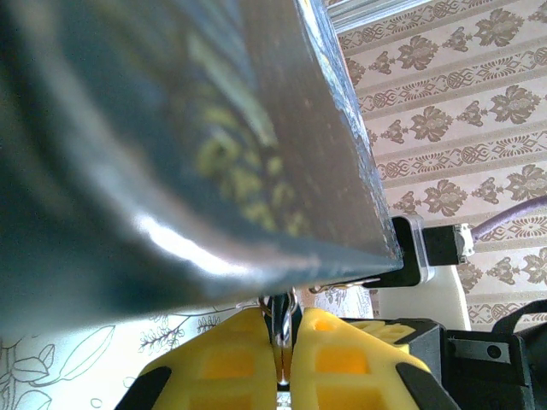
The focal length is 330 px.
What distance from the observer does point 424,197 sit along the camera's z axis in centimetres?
62.2

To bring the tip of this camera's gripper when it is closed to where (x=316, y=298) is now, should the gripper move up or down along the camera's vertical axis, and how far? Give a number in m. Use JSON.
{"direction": "down", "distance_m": 0.054}

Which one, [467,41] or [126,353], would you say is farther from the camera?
[467,41]

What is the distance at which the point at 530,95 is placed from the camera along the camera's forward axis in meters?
0.562

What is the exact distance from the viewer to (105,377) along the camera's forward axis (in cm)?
10.3

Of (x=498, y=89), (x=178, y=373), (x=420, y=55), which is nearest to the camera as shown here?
(x=178, y=373)

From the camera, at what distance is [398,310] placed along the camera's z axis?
0.686 feet

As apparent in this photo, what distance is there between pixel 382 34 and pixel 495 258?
473 millimetres

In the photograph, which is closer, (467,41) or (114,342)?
(114,342)

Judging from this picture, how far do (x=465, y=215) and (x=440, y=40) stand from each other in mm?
330

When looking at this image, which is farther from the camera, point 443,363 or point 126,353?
point 443,363

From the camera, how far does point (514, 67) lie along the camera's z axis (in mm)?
572

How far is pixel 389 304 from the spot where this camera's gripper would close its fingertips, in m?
0.141

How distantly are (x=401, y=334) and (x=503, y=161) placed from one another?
56.4 cm

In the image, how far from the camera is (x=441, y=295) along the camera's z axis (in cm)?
19.4

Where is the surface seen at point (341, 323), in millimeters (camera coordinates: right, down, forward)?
(16, 29, 82)

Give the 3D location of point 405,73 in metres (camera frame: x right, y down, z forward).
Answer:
(0.250, -0.255, 0.640)

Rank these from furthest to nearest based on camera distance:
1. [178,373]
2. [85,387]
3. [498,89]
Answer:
[498,89] > [85,387] > [178,373]

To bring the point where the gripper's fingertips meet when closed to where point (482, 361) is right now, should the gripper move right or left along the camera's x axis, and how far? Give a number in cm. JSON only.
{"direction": "right", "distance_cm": 9.9}

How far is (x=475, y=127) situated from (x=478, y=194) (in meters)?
0.120

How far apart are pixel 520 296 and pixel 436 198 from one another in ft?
0.700

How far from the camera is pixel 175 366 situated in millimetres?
64

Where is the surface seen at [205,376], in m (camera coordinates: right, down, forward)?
(-0.014, 0.034, 0.066)

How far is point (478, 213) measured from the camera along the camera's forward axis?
587mm

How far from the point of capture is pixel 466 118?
598 mm

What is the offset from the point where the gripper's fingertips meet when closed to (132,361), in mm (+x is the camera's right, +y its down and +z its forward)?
(-51, 20, 20)
